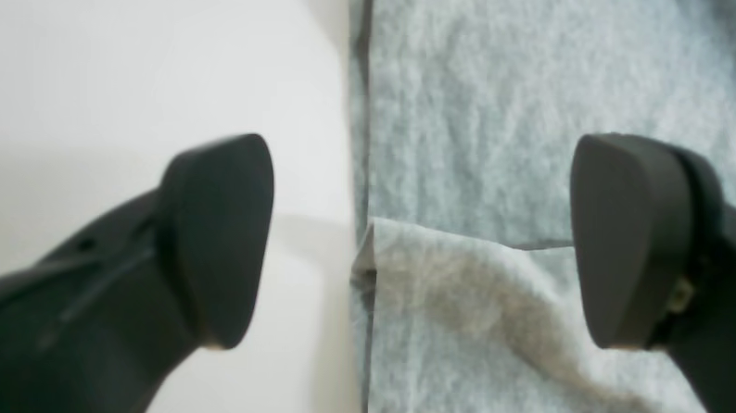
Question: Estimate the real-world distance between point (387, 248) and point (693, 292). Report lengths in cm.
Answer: approx. 15.8 centimetres

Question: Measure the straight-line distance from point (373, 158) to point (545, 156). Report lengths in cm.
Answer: approx. 7.8 centimetres

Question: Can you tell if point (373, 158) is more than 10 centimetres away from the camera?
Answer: yes

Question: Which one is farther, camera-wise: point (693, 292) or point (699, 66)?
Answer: point (699, 66)

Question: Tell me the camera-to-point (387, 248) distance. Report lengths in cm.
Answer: approx. 22.4 centimetres

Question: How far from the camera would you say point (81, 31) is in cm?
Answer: approx. 23.8 centimetres

